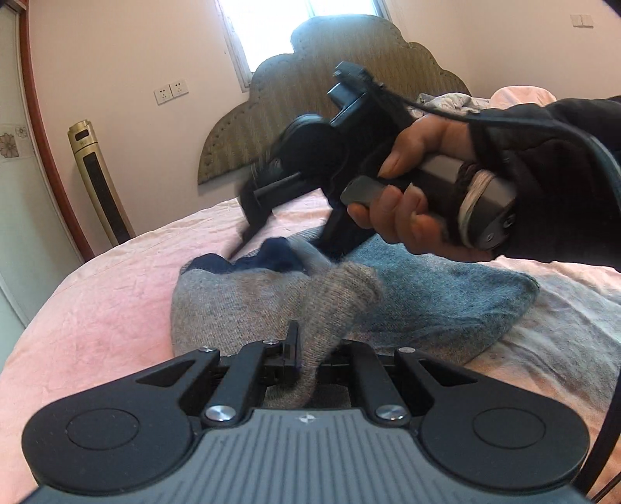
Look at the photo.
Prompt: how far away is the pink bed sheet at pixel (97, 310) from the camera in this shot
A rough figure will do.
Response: The distance from the camera to the pink bed sheet at pixel (97, 310) is 0.38 m.

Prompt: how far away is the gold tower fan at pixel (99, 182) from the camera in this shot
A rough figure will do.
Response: The distance from the camera to the gold tower fan at pixel (99, 182) is 1.02 m.

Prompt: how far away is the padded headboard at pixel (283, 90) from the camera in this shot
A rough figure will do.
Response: The distance from the camera to the padded headboard at pixel (283, 90) is 1.36 m.

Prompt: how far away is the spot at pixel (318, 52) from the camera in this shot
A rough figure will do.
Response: The distance from the camera to the spot at pixel (318, 52) is 1.33 m.

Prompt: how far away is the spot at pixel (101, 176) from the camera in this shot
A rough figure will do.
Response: The distance from the camera to the spot at pixel (101, 176) is 1.02 m.

